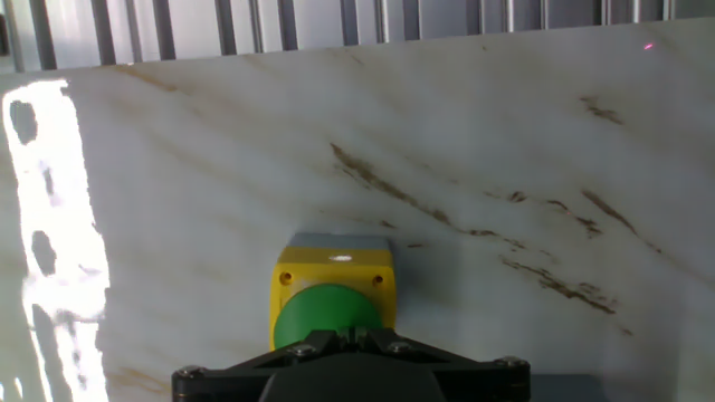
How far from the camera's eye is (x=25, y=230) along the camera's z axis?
35.3cm

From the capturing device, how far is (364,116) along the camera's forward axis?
336 mm

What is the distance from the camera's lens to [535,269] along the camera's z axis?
354 millimetres

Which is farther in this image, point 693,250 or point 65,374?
point 65,374

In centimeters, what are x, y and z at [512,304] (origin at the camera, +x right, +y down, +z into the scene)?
(10.7, 7.7, 35.9)

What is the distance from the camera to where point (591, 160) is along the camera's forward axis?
0.339 meters

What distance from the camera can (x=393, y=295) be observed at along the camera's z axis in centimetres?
29.1

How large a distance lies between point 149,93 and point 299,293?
0.566ft

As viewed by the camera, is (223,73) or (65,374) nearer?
(223,73)

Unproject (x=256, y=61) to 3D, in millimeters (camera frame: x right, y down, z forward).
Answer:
(-68, -88, 330)

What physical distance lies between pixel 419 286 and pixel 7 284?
29.3 centimetres

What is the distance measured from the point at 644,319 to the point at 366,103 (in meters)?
0.248

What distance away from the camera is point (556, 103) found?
1.091ft

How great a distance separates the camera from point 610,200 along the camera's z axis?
34.4 cm

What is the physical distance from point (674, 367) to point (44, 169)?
0.465 meters

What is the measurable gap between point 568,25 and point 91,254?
357mm

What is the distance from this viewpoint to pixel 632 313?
35.9 cm

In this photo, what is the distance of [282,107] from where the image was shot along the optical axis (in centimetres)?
33.5

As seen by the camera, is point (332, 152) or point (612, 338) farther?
point (612, 338)

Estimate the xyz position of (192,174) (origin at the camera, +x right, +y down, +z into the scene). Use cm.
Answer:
(-11.4, -1.5, 34.4)

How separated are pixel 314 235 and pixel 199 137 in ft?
0.332
